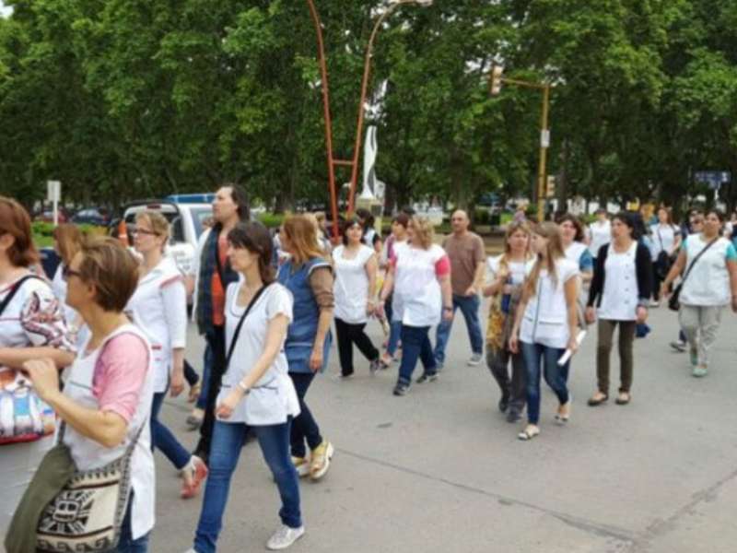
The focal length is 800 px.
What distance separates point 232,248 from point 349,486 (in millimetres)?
1943

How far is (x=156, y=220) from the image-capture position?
16.0 ft

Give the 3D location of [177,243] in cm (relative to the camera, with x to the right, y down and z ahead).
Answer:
(-291, -50, 1214)

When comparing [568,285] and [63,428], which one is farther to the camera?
[568,285]

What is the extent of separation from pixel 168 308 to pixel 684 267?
623cm

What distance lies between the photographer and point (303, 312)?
4910 mm

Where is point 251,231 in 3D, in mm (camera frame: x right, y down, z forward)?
(-554, -213, 3797)

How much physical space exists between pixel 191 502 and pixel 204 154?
1129 inches

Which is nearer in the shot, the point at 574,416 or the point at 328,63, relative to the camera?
the point at 574,416

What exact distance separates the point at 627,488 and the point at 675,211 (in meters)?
41.8

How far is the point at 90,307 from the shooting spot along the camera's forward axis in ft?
8.16

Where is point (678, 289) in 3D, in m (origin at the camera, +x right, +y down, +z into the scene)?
(3.41, 0.15, 8.79)

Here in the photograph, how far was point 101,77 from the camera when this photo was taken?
103 feet

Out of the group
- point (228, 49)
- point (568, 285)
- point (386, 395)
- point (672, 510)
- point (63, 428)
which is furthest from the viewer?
point (228, 49)

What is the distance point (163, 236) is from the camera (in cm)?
485

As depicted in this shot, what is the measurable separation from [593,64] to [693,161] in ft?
49.3

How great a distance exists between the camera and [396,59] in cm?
2788

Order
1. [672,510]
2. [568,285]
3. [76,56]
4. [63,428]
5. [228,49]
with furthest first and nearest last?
[76,56] → [228,49] → [568,285] → [672,510] → [63,428]

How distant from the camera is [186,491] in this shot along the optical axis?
468cm

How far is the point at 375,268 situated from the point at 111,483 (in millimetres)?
5354

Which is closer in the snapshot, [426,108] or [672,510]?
[672,510]

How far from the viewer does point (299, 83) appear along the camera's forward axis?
97.8 feet

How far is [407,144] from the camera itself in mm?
32406
